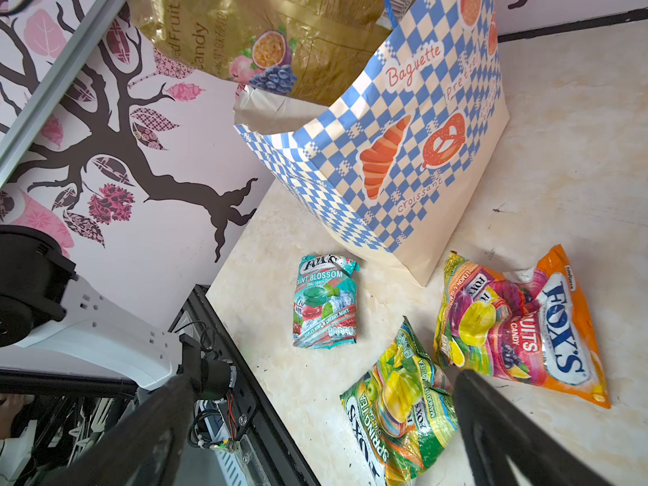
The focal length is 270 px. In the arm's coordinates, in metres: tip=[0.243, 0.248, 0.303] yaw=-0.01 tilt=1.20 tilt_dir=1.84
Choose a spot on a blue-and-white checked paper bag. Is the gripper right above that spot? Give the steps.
Blue-and-white checked paper bag: pixel (407, 147)
Going straight down, the gripper lands at: (481, 424)
Offset right in the picture ≈ 0.036 m (measured parallel to the ground, though from here the point appears left of the landing spot)
Offset up in the picture ≈ 0.187 m
Picture right, in the arm's axes = (cos(yaw), sin(yaw)) = (cos(-0.01), sin(-0.01)) = (1.000, -0.010)
Picture up, in the arm's axes = (-sin(yaw), cos(yaw)) = (0.010, 1.000)
Move = offset right × picture right + offset up × picture up = 0.036 × (1.000, -0.010) + 0.187 × (0.010, 1.000) = (0.038, 0.187) m
New position = tip + move = (0.243, 0.248) + (0.038, 0.187) = (0.281, 0.435) m
Distance to move = √(0.038² + 0.187²) = 0.191 m
Lined up (within 0.02 m)? 0.191 ≥ 0.02, so no
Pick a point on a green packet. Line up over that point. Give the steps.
Green packet: pixel (403, 400)
Going straight down, the gripper lands at: (481, 424)
Offset right in the picture ≈ -0.064 m
Offset up in the picture ≈ 0.020 m
Picture right, in the arm's axes = (cos(yaw), sin(yaw)) = (cos(-0.01), sin(-0.01)) = (1.000, -0.010)
Picture up, in the arm's axes = (-sin(yaw), cos(yaw)) = (0.010, 1.000)
Move = offset right × picture right + offset up × picture up = -0.064 × (1.000, -0.010) + 0.020 × (0.010, 1.000) = (-0.064, 0.021) m
New position = tip + move = (0.243, 0.248) + (-0.064, 0.021) = (0.179, 0.269) m
Distance to move = √((-0.064)² + 0.021²) = 0.067 m
Lined up to begin with (within 0.02 m)? 0.067 ≥ 0.02, so no
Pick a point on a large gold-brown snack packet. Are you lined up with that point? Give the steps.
Large gold-brown snack packet: pixel (280, 45)
Going straight down, the gripper lands at: (481, 424)
Offset right in the picture ≈ -0.020 m
Offset up in the picture ≈ 0.236 m
Picture right, in the arm's axes = (cos(yaw), sin(yaw)) = (cos(-0.01), sin(-0.01)) = (1.000, -0.010)
Picture up, in the arm's axes = (-sin(yaw), cos(yaw)) = (0.010, 1.000)
Move = offset right × picture right + offset up × picture up = -0.020 × (1.000, -0.010) + 0.236 × (0.010, 1.000) = (-0.018, 0.236) m
New position = tip + move = (0.243, 0.248) + (-0.018, 0.236) = (0.225, 0.484) m
Distance to move = √((-0.018)² + 0.236²) = 0.237 m
Lined up (within 0.02 m)? 0.237 ≥ 0.02, so no
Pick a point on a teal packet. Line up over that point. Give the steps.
Teal packet: pixel (325, 301)
Going straight down, the gripper lands at: (481, 424)
Offset right in the picture ≈ -0.167 m
Offset up in the picture ≈ 0.155 m
Picture right, in the arm's axes = (cos(yaw), sin(yaw)) = (cos(-0.01), sin(-0.01)) = (1.000, -0.010)
Picture up, in the arm's axes = (-sin(yaw), cos(yaw)) = (0.010, 1.000)
Move = offset right × picture right + offset up × picture up = -0.167 × (1.000, -0.010) + 0.155 × (0.010, 1.000) = (-0.165, 0.157) m
New position = tip + move = (0.243, 0.248) + (-0.165, 0.157) = (0.078, 0.405) m
Distance to move = √((-0.165)² + 0.157²) = 0.228 m
Lined up to begin with (within 0.02 m)? 0.228 ≥ 0.02, so no
